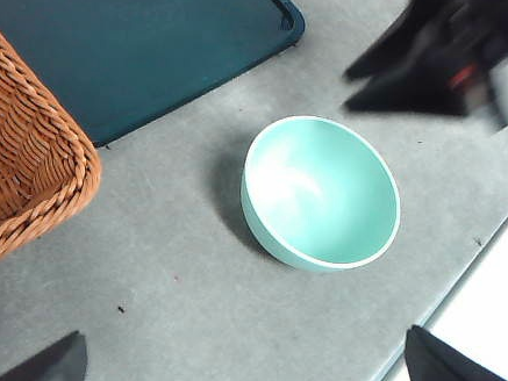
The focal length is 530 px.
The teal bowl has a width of 12.3 cm.
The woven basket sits 34.5 cm from the camera.
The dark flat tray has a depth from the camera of 44.1 cm.
